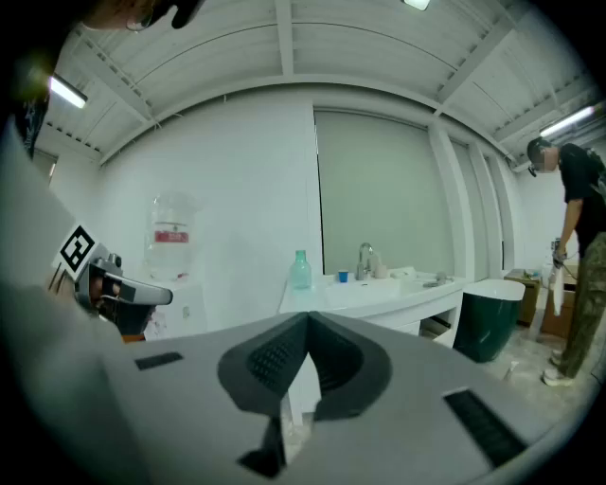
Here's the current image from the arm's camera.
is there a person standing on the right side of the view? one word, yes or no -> Yes
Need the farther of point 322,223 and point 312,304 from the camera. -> Point 322,223 sits farther back.
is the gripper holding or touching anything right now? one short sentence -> No, the gripper isn't holding or touching anything.
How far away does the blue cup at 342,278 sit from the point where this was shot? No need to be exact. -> Somewhere near 91cm.
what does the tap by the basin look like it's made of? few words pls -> Shiny metal
